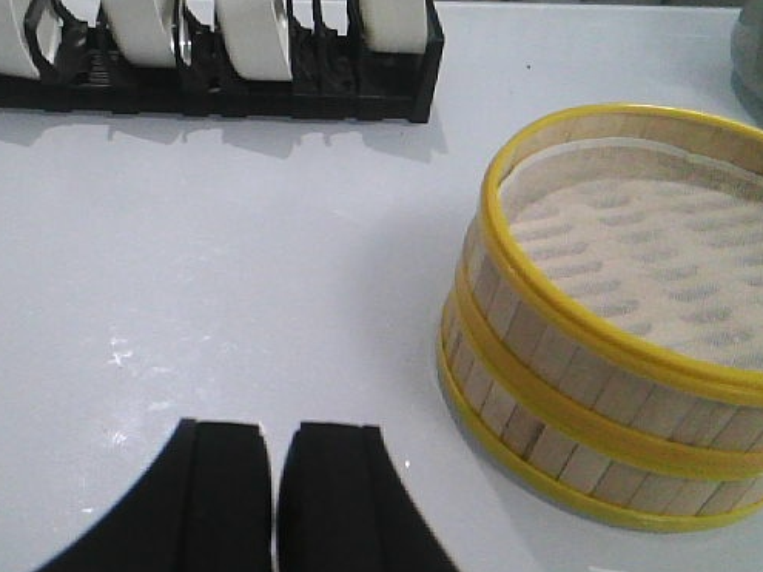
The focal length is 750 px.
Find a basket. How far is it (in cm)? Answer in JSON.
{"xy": [603, 349], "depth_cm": 33.9}
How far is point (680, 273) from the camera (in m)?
0.418
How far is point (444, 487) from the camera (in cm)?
42.4
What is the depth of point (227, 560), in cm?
8.3
